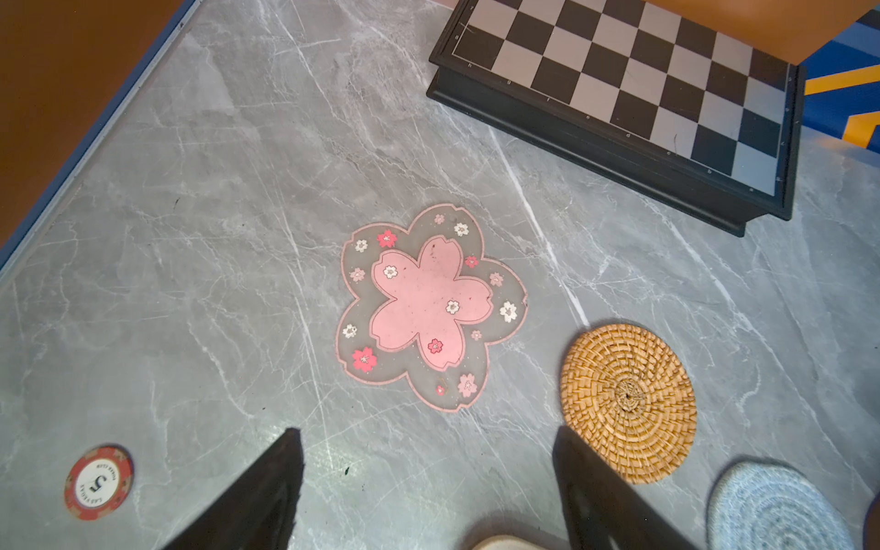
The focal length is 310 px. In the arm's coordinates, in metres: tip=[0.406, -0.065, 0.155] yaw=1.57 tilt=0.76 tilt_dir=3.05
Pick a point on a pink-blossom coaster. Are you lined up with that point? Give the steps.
Pink-blossom coaster: at (441, 300)
Where the gripper would land if lowered straight down: (409, 400)
Gap right in the picture ≈ 0.025 m
Gap up in the picture ≈ 0.070 m
Picture right, in the arm's axes = (cos(yaw), sin(yaw)) = (cos(1.57), sin(1.57)) = (0.001, 1.000)
Picture up, in the arm's axes = (-sin(yaw), cos(yaw)) = (-1.000, 0.001)
Move = gap right * picture right + gap up * picture up = 0.025 * (0.001, 1.000) + 0.070 * (-1.000, 0.001) = (-0.070, 0.025) m
Goal = tip + move = (0.406, -0.065) + (-0.070, 0.025) = (0.336, -0.040) m
Length of the move = sqrt((-0.070)^2 + 0.025^2) = 0.074 m
Lined up (within 0.02 m)? 0.074 >= 0.02, so no
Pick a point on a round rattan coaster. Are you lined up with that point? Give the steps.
Round rattan coaster: at (628, 390)
Where the gripper would land if lowered straight down: (409, 400)
Gap right in the picture ≈ 0.168 m
Gap up in the picture ≈ 0.005 m
Picture right, in the arm's axes = (cos(yaw), sin(yaw)) = (cos(1.57), sin(1.57)) = (0.001, 1.000)
Picture up, in the arm's axes = (-sin(yaw), cos(yaw)) = (-1.000, 0.001)
Move = gap right * picture right + gap up * picture up = 0.168 * (0.001, 1.000) + 0.005 * (-1.000, 0.001) = (-0.005, 0.168) m
Goal = tip + move = (0.406, -0.065) + (-0.005, 0.168) = (0.401, 0.103) m
Length of the move = sqrt((-0.005)^2 + 0.168^2) = 0.168 m
Lined up (within 0.02 m)? 0.168 >= 0.02, so no
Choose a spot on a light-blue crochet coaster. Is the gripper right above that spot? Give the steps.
Light-blue crochet coaster: at (768, 508)
Where the gripper would land if lowered straight down: (409, 400)
Gap right in the picture ≈ 0.266 m
Gap up in the picture ≈ -0.072 m
Picture right, in the arm's axes = (cos(yaw), sin(yaw)) = (cos(1.57), sin(1.57)) = (0.001, 1.000)
Picture up, in the arm's axes = (-sin(yaw), cos(yaw)) = (-1.000, 0.001)
Move = gap right * picture right + gap up * picture up = 0.266 * (0.001, 1.000) + (-0.072) * (-1.000, 0.001) = (0.072, 0.266) m
Goal = tip + move = (0.406, -0.065) + (0.072, 0.266) = (0.478, 0.201) m
Length of the move = sqrt(0.072^2 + 0.266^2) = 0.276 m
Lined up (within 0.02 m)? 0.276 >= 0.02, so no
